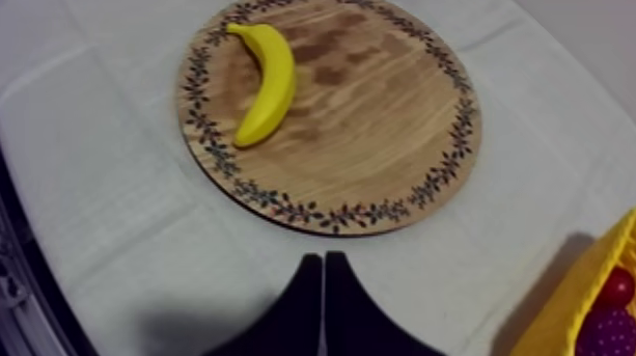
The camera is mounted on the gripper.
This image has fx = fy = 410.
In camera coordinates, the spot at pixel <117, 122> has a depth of 0.336 meters.
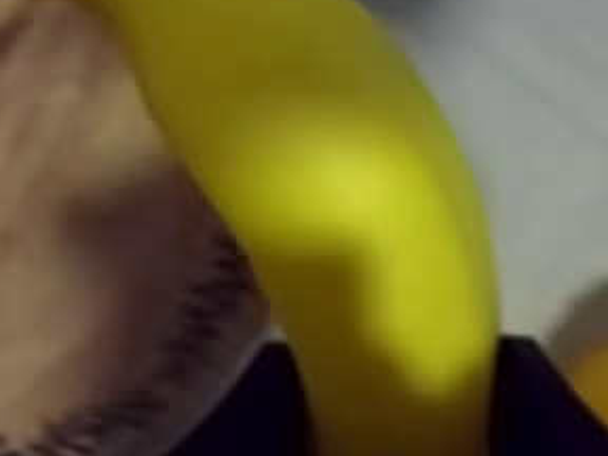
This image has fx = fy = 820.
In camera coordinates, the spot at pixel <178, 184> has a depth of 0.351 meters.
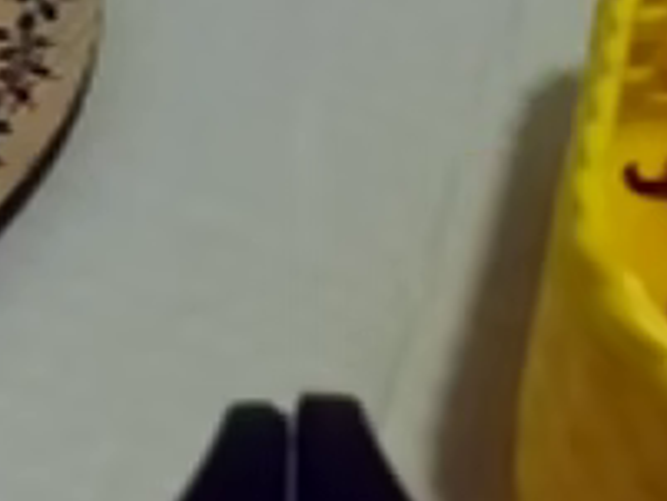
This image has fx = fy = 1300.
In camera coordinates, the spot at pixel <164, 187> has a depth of 0.351 meters.
